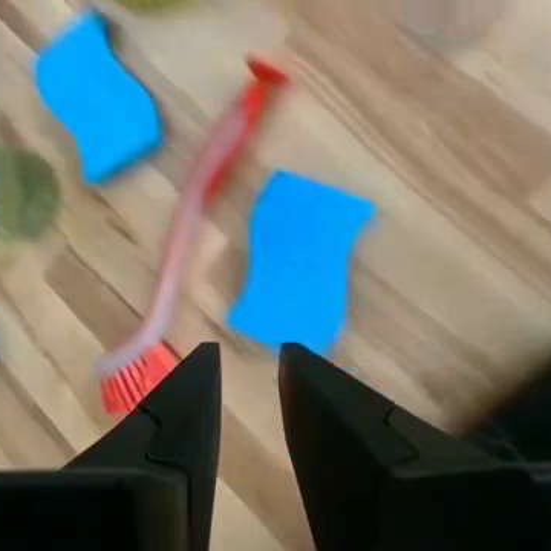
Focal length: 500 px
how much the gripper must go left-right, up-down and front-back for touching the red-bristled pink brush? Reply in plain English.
Approximately 62 mm to the left, 126 mm down and 207 mm forward.
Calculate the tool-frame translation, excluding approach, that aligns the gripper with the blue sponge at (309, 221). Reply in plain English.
In the tool frame, pointing the fingers straight at the blue sponge at (309, 221) calls for a shift of 52 mm to the right and 22 mm down.
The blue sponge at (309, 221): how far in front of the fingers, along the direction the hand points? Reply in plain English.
207 mm in the pointing direction.
